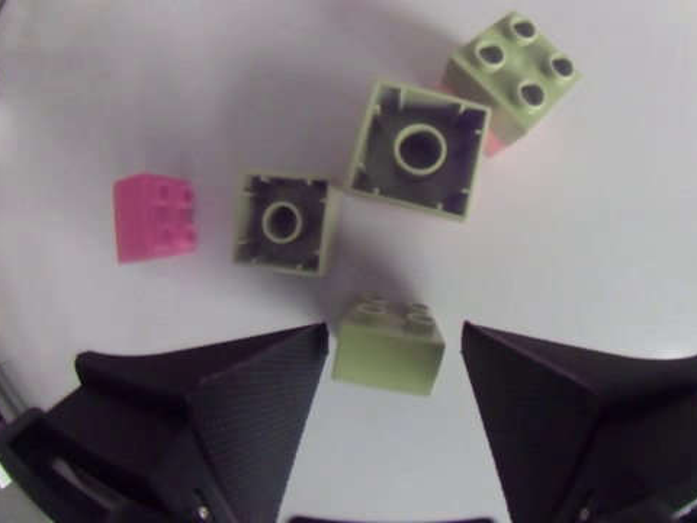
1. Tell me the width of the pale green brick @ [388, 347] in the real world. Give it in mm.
31 mm
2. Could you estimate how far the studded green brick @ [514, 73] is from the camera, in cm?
8.2 cm
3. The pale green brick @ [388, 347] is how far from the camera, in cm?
9.3 cm
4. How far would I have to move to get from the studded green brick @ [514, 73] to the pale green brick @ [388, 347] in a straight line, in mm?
88 mm
